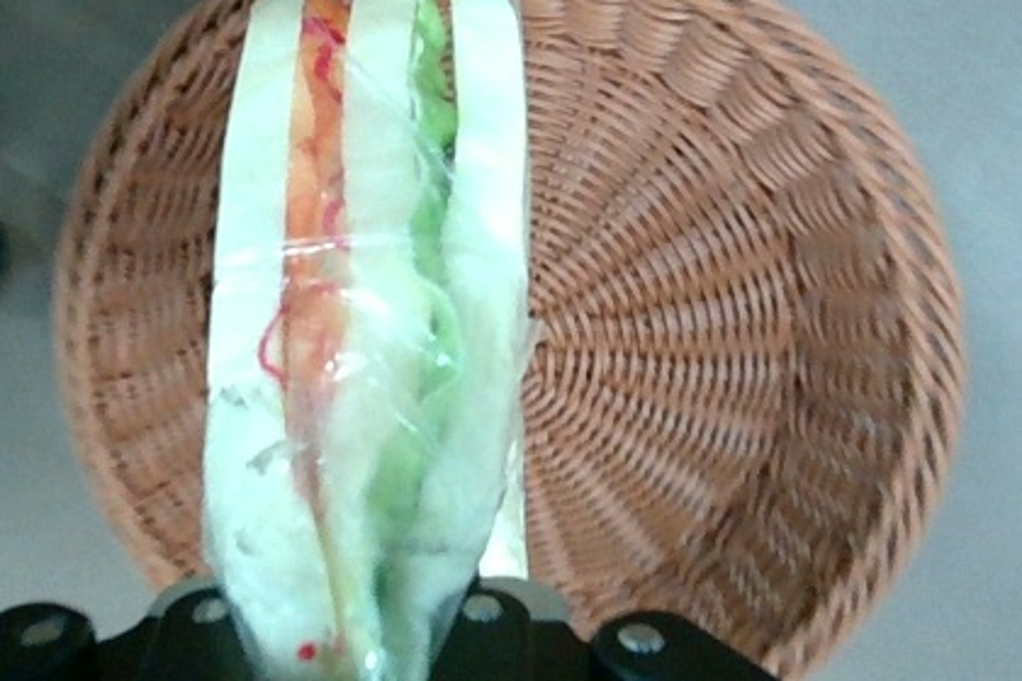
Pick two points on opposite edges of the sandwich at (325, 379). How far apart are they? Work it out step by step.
Actual size ≈ 4.1 cm
Edges: (207, 373), (518, 389)
Size in pixels = √((518 - 207)² + (389 - 373)²) = 311 px
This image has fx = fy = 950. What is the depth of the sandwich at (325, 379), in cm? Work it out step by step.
Depth = focal length · actual size / size in pixels = 950 · 4.1 / 311 = 12.5 cm
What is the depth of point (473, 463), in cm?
12.1
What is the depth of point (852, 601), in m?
0.30
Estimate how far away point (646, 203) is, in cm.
32.3
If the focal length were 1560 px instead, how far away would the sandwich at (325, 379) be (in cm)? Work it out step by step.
Depth = focal length · actual size / size in pixels = 1560 · 4.1 / 311 = 20.6 cm
